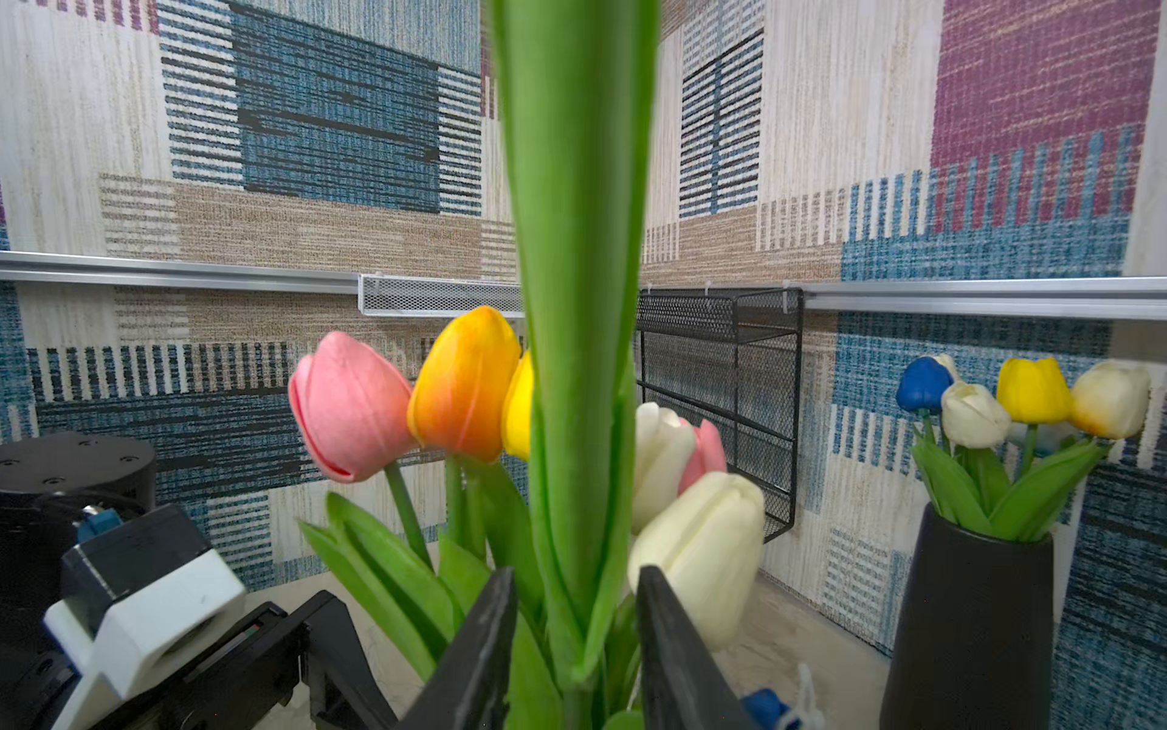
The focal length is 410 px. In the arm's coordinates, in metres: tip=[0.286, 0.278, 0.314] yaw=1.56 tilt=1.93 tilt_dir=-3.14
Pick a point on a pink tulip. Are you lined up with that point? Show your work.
Pink tulip: pixel (711, 447)
Where the gripper would land, going straight down: (572, 595)
Offset right in the picture ~ 0.058 m
Offset up in the picture ~ 0.080 m
Picture right, in the arm's axes = (cos(yaw), sin(yaw)) = (cos(1.56), sin(1.56)) = (0.011, 1.000)
Picture up, in the arm's axes = (-sin(yaw), cos(yaw)) = (-1.000, 0.011)
Move = offset right * picture right + offset up * picture up = 0.058 * (0.011, 1.000) + 0.080 * (-1.000, 0.011) = (-0.079, 0.059) m
Goal = tip + move = (0.286, 0.278) + (-0.079, 0.059) = (0.207, 0.337) m
Length of the move = sqrt((-0.079)**2 + 0.059**2) = 0.099 m
Lined up (within 0.02 m)? 0.099 >= 0.02, so no
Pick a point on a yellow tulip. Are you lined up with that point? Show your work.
Yellow tulip: pixel (1031, 384)
Where the gripper would land, going straight down: (572, 595)
Offset right in the picture ~ 0.308 m
Offset up in the picture ~ 0.182 m
Picture right, in the arm's axes = (cos(yaw), sin(yaw)) = (cos(1.56), sin(1.56)) = (0.011, 1.000)
Picture up, in the arm's axes = (-sin(yaw), cos(yaw)) = (-1.000, 0.011)
Move = offset right * picture right + offset up * picture up = 0.308 * (0.011, 1.000) + 0.182 * (-1.000, 0.011) = (-0.179, 0.310) m
Goal = tip + move = (0.286, 0.278) + (-0.179, 0.310) = (0.107, 0.588) m
Length of the move = sqrt((-0.179)**2 + 0.310**2) = 0.358 m
Lined up (within 0.02 m)? 0.358 >= 0.02, so no
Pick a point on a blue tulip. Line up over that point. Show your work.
Blue tulip: pixel (926, 381)
Where the gripper would land, going straight down: (572, 595)
Offset right in the picture ~ 0.271 m
Offset up in the picture ~ 0.221 m
Picture right, in the arm's axes = (cos(yaw), sin(yaw)) = (cos(1.56), sin(1.56)) = (0.011, 1.000)
Picture up, in the arm's axes = (-sin(yaw), cos(yaw)) = (-1.000, 0.011)
Move = offset right * picture right + offset up * picture up = 0.271 * (0.011, 1.000) + 0.221 * (-1.000, 0.011) = (-0.218, 0.273) m
Goal = tip + move = (0.286, 0.278) + (-0.218, 0.273) = (0.068, 0.551) m
Length of the move = sqrt((-0.218)**2 + 0.273**2) = 0.349 m
Already lined up (within 0.02 m)? 0.349 >= 0.02, so no
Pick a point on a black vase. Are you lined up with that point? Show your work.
Black vase: pixel (974, 634)
Where the gripper would land, going straight down: (572, 595)
Offset right in the picture ~ 0.296 m
Offset up in the picture ~ 0.187 m, after correcting for the viewing angle (in raw pixels, the point is below the landing spot)
Picture right, in the arm's axes = (cos(yaw), sin(yaw)) = (cos(1.56), sin(1.56)) = (0.011, 1.000)
Picture up, in the arm's axes = (-sin(yaw), cos(yaw)) = (-1.000, 0.011)
Move = offset right * picture right + offset up * picture up = 0.296 * (0.011, 1.000) + 0.187 * (-1.000, 0.011) = (-0.184, 0.298) m
Goal = tip + move = (0.286, 0.278) + (-0.184, 0.298) = (0.102, 0.576) m
Length of the move = sqrt((-0.184)**2 + 0.298**2) = 0.350 m
Lined up (within 0.02 m)? 0.350 >= 0.02, so no
